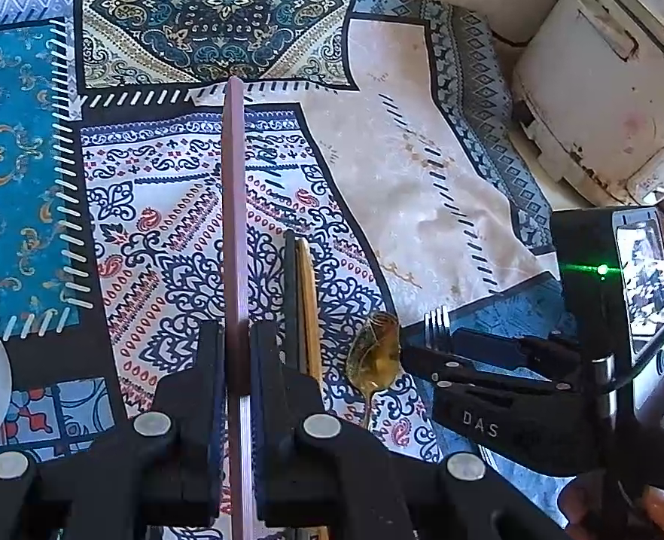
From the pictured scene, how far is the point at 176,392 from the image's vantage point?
0.090m

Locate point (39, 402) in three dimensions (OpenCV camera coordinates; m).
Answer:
(-0.140, 0.070, 0.189)

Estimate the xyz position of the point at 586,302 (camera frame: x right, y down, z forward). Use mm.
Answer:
(92, 14, 148)

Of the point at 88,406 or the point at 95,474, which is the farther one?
the point at 88,406

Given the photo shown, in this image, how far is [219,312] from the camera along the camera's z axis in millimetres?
253

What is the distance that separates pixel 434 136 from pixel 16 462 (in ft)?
1.368

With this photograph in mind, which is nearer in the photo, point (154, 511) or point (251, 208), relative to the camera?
point (154, 511)

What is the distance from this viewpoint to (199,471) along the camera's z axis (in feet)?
0.241

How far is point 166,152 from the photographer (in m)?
0.286

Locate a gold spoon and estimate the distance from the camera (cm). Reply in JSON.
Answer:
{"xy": [379, 348], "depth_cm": 26.9}

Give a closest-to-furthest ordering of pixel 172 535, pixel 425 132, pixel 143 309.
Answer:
pixel 172 535 < pixel 143 309 < pixel 425 132

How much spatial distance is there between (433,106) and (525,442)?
36.7 cm

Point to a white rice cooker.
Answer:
(638, 86)

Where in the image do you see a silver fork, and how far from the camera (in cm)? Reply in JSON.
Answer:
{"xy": [437, 320], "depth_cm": 31.2}

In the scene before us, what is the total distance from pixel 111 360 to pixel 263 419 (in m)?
0.165

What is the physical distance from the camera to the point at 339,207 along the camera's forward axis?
1.061 ft

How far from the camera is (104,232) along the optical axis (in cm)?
24.6

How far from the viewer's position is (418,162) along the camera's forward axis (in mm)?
379

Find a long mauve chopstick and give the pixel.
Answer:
(236, 199)

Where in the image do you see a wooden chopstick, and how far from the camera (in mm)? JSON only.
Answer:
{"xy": [307, 314], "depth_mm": 271}

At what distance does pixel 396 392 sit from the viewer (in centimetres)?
27.5

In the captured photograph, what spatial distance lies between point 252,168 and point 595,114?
13.66 inches
